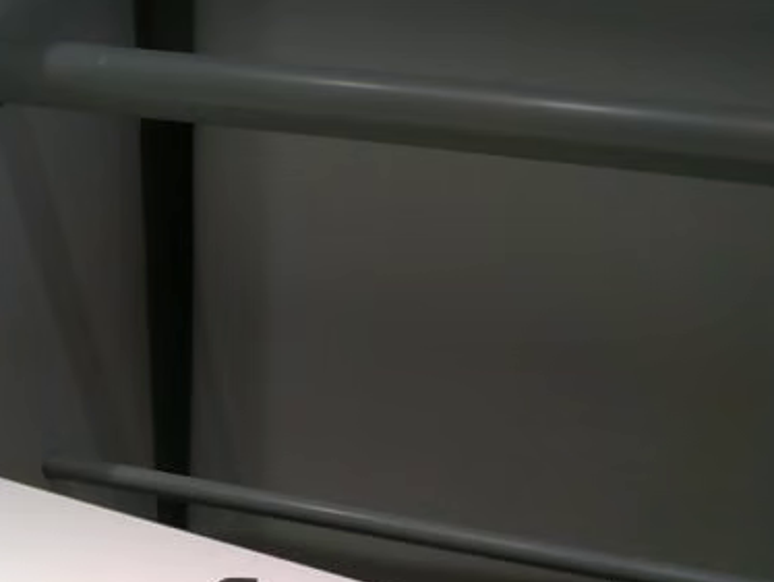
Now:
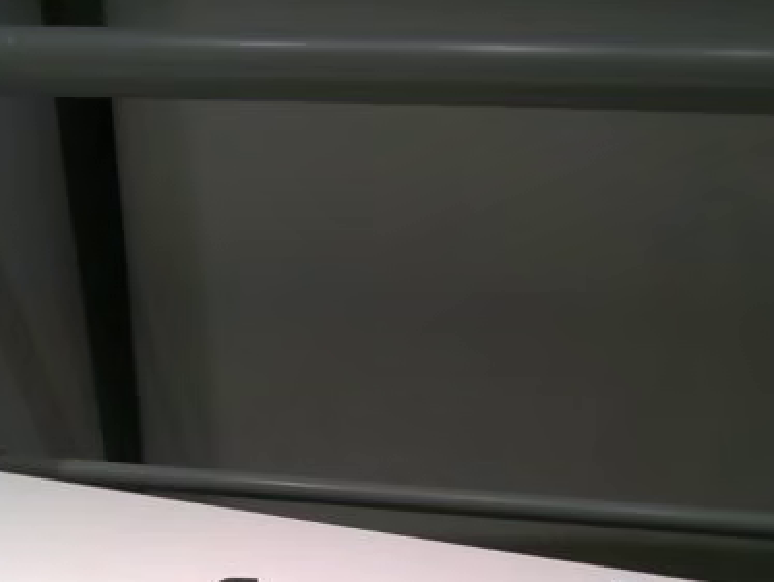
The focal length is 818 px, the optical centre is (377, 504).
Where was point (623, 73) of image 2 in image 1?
[710, 144]
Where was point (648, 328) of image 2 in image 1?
[707, 387]
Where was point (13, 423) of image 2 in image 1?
[66, 423]
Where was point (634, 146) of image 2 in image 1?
[711, 204]
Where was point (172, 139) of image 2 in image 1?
[248, 157]
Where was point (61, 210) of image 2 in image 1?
[131, 215]
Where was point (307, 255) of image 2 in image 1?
[369, 282]
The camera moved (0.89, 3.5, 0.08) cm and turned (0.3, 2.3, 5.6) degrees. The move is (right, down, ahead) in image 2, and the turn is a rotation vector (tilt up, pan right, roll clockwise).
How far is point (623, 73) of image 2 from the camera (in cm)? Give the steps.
Same point in image 1: (710, 144)
Lens distortion: small
Without the rotation = (710, 144) rotated by (-0.3, -2.3, -5.6) degrees = (636, 126)
Shift in y = 126 - 73 = 53 px
Pixels from centre = 126 - 504 = -378 px
Depth = (focal length × move down - pixels from centre × move ahead) / shift = (818 × 3.5 - (-378) × 0.08) / 53 = (2863 - (-30.24)) / 53 = 2893.24 / 53 = 54.6 cm
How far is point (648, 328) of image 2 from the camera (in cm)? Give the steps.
Same point in image 1: (707, 387)
Lens distortion: small
Without the rotation = (707, 387) rotated by (-0.3, -2.3, -5.6) degrees = (657, 364)
Shift in y = 364 - 328 = 36 px
Pixels from centre = 364 - 504 = -140 px
Depth = (focal length × move down - pixels from centre × move ahead) / shift = (818 × 3.5 - (-140) × 0.08) / 36 = (2863 - (-11.2)) / 36 = 2874.2 / 36 = 79.8 cm
